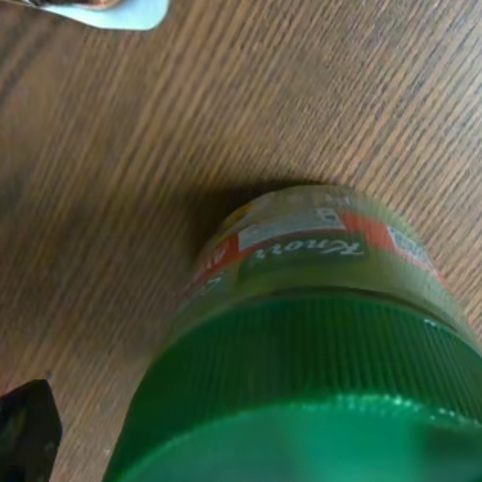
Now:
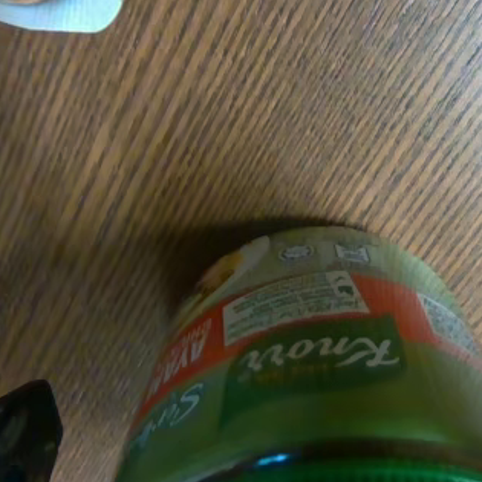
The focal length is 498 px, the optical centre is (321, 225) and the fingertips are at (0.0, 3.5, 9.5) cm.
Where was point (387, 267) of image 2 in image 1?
[365, 208]
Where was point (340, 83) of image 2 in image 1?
[330, 71]
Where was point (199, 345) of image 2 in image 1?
[220, 254]
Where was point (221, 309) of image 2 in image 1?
[236, 234]
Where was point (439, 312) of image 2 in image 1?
[403, 240]
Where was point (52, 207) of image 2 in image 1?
[104, 170]
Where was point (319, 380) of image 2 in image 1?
[306, 260]
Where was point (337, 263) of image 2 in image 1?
[325, 204]
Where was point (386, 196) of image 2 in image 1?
[368, 163]
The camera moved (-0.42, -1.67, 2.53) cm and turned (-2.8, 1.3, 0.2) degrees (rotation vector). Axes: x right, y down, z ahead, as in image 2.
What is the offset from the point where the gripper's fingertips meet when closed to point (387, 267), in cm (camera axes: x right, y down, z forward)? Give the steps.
Match in image 1: (365, 208)
Lens distortion: small
With the camera's turn undone = (365, 208) rotated by (2.8, -1.3, -0.2) degrees = (354, 183)
Parallax in y = 183 - 267 = -84 px
Pixels from centre = 183 - 225 = -42 px
Depth = (focal length * move down - pixels from centre * move ahead) / parallax = (498 * (-1.67) - (-42) * 2.53) / (-84) = (-831.66 - (-106.26)) / (-84) = -725.4 / (-84) = 8.6 cm
Right of the camera = (x - centre x) * depth / focal length = (387 - 321) * 8.6 / 498 = 1.1 cm
Down from the camera = (y - centre y) * depth / focal length = (267 - 225) * 8.6 / 498 = 0.7 cm
From the fingertips = (right, down, depth) - fingertips = (1.1, 0.7, 8.6) - (0.0, 3.5, 9.5) = (1.1, -2.8, -0.9) cm
Between the fingers? no
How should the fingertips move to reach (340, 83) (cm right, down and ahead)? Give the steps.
Match in image 1: (330, 71)
Lens distortion: small
With the camera's turn undone = (330, 71) rotated by (2.8, -1.3, -0.2) degrees = (318, 44)
Parallax in y = 44 - 83 = -39 px
Pixels from centre = 44 - 225 = -181 px
Depth = (focal length * move down - pixels from centre * move ahead) / parallax = (498 * (-1.67) - (-181) * 2.53) / (-39) = (-831.66 - (-457.93)) / (-39) = -373.73 / (-39) = 9.6 cm
Right of the camera = (x - centre x) * depth / focal length = (340 - 321) * 9.6 / 498 = 0.4 cm
Down from the camera = (y - centre y) * depth / focal length = (83 - 225) * 9.6 / 498 = -2.7 cm
From the fingertips = (right, down, depth) - fingertips = (0.4, -2.7, 9.6) - (0.0, 3.5, 9.5) = (0.4, -6.2, 0.1) cm
Between the fingers? no
